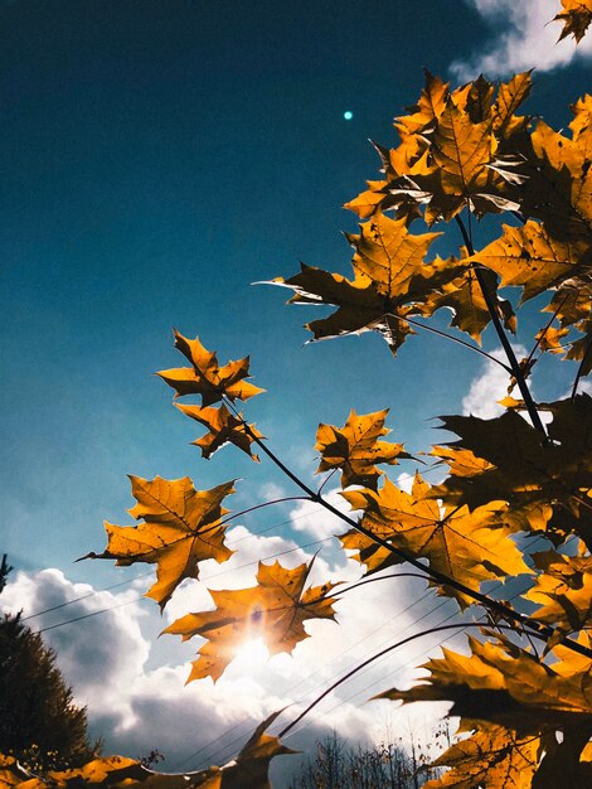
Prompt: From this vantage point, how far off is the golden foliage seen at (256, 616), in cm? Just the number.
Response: 48.2

